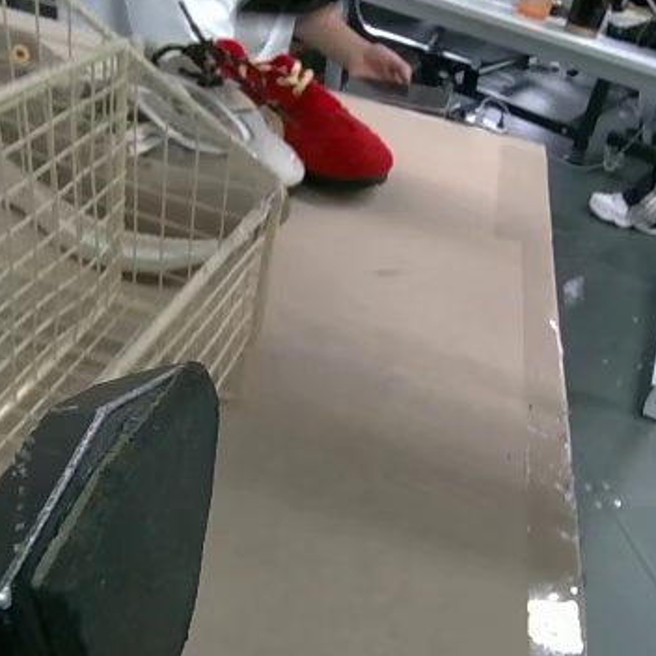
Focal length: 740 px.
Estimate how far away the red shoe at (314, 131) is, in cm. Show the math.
True size ≈ 14.1 cm
Edges: (224, 41), (369, 186)
Size in the image = √((369 - 224)² + (186 - 41)²) = 205 px
Depth = focal length · true size / size in the image = 740 · 14.1 / 205 = 50.9 cm
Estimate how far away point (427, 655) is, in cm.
23.7
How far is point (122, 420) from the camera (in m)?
0.072
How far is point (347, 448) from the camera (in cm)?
30.7
